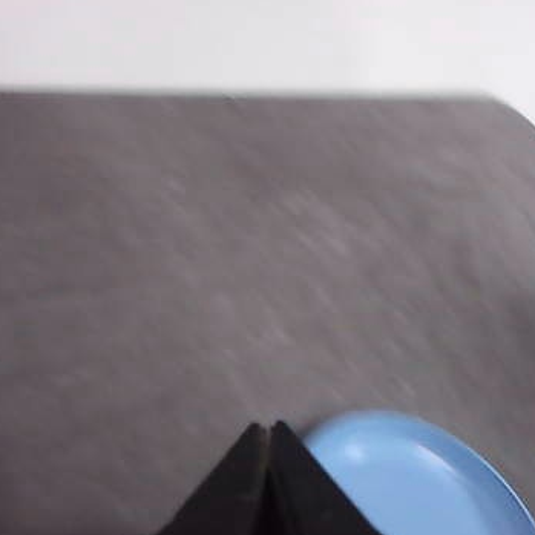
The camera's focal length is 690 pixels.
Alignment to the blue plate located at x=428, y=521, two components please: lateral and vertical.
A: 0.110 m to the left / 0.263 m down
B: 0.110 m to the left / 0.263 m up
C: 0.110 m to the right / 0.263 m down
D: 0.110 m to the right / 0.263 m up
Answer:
C
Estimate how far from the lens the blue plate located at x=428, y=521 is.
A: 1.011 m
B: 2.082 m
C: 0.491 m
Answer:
C
